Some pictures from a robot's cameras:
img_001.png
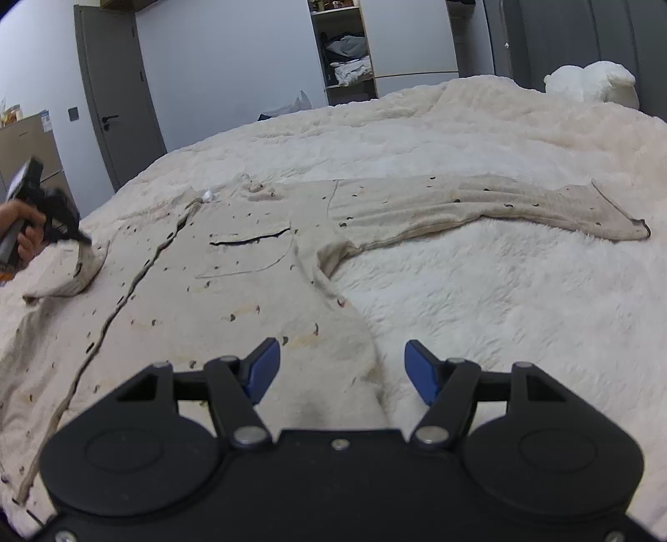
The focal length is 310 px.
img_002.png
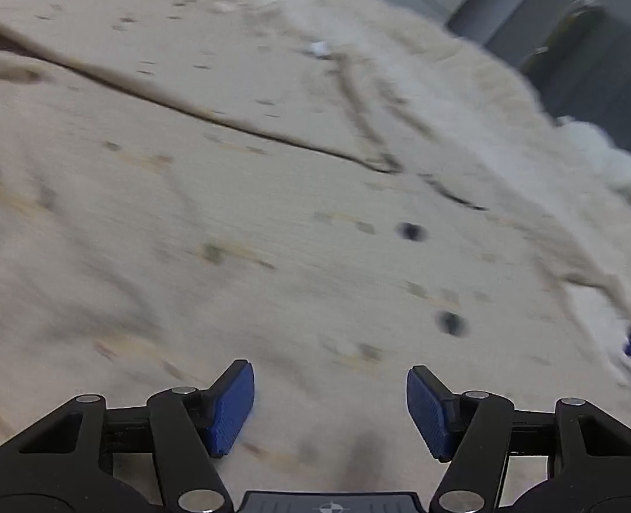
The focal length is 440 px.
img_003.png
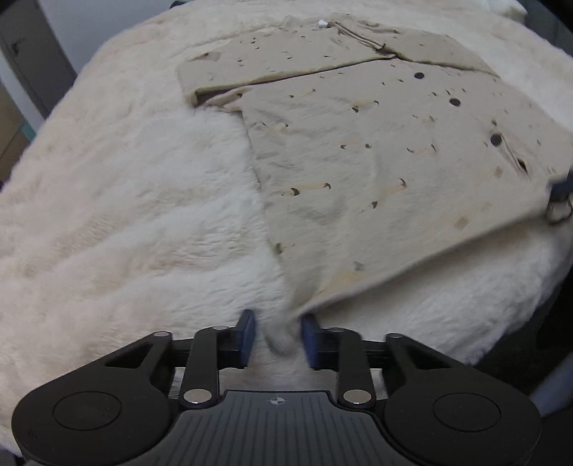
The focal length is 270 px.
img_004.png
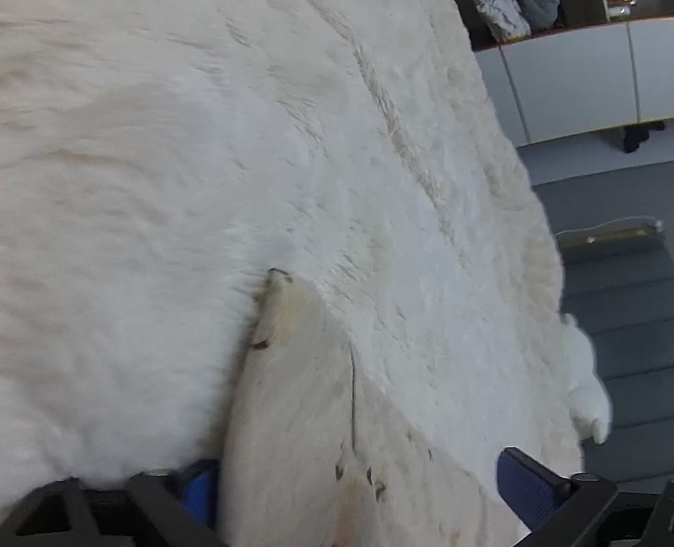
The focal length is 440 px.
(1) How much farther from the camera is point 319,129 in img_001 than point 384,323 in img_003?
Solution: 90.6 centimetres
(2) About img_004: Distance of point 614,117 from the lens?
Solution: about 169.4 centimetres
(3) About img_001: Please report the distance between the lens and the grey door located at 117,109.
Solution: about 178.7 centimetres
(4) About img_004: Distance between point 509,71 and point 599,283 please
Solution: about 96.0 centimetres
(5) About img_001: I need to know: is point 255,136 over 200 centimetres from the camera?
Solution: nope
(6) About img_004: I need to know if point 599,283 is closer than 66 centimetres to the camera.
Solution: nope
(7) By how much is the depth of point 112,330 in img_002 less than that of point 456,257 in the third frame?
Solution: 3.3 centimetres
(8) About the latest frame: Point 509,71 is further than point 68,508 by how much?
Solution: about 159.0 centimetres
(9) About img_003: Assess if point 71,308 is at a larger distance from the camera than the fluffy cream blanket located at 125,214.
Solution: nope
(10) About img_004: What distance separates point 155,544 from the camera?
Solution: about 6.6 centimetres
